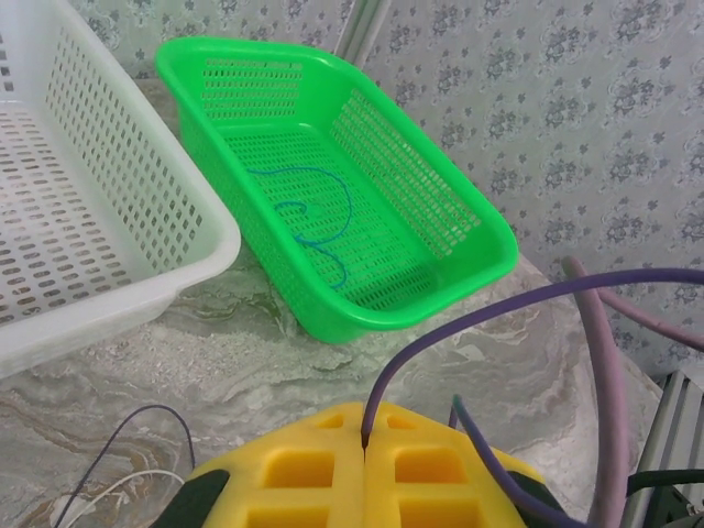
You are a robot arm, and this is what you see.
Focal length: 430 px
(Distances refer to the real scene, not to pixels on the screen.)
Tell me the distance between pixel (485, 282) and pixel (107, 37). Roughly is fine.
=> 50 cm
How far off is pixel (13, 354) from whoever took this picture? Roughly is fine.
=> 20 cm
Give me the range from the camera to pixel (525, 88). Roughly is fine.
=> 62 cm
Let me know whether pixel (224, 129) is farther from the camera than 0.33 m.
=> Yes
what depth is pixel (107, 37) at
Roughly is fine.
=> 49 cm
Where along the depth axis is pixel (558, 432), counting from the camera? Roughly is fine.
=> 44 cm
